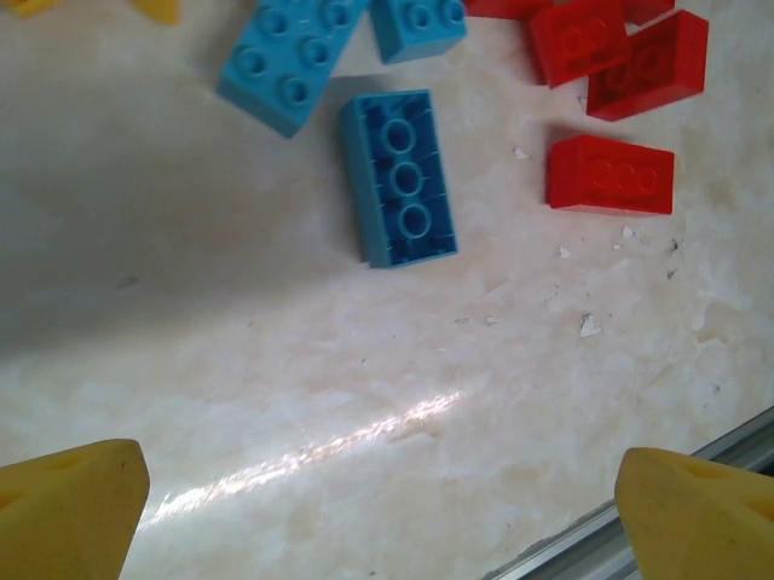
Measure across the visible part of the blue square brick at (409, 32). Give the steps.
Real span ≈ 3.6 cm
Edges: (375, 32), (466, 32)
Span in pixels = 466 − 375 = 91 px
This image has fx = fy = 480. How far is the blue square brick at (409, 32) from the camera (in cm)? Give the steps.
Depth = focal length × real span ÷ span in pixels = 480 × 3.6 ÷ 91 = 19.0 cm
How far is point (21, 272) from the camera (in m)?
0.150
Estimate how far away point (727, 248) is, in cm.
29.7
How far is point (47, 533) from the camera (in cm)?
6.8
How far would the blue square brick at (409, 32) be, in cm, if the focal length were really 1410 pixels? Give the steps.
Depth = focal length × real span ÷ span in pixels = 1410 × 3.6 ÷ 91 = 55.8 cm
